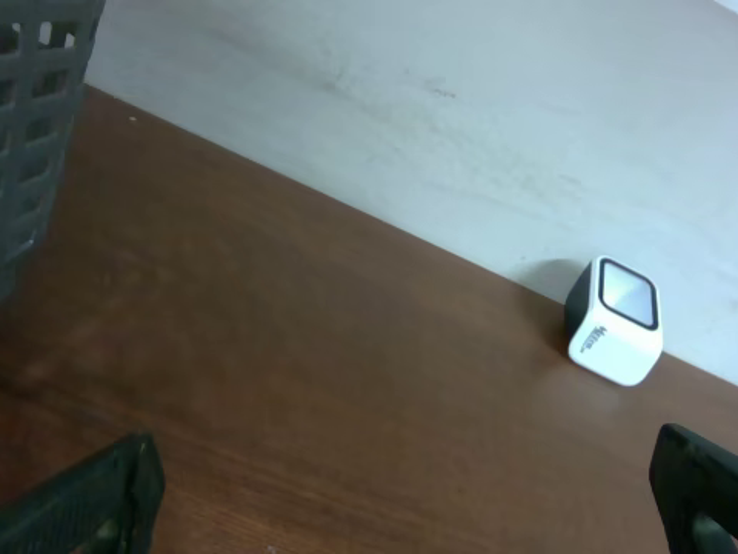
Which is further into the scene, the spot at pixel (x=182, y=408) or the spot at pixel (x=160, y=30)? Return JSON.
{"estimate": "spot at pixel (x=160, y=30)"}
Let me know the depth of the spot at pixel (x=617, y=282). (in centimetres) Return JSON.
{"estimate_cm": 54.1}
Estimate how far from the lens the spot at pixel (x=172, y=363) is. (in centimetres) Return JSON.
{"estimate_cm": 32.4}
the depth at the spot at pixel (x=86, y=342) in centimetres? Return JSON.
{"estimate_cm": 31.4}
How far away from the viewer does the spot at pixel (x=339, y=465) sit in centimetres? Return JSON.
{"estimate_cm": 30.4}
distance from camera to the spot at pixel (x=152, y=100) in centimetres? Return JSON.
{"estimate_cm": 64.9}
what's the real distance the spot at pixel (x=182, y=408) to the spot at pixel (x=172, y=363)
(in centimetres) Return JSON.
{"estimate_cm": 3.6}
I'd like to know the distance between the spot at pixel (x=86, y=342) and the spot at pixel (x=617, y=282). (in centimetres) Return JSON.
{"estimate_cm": 50.4}
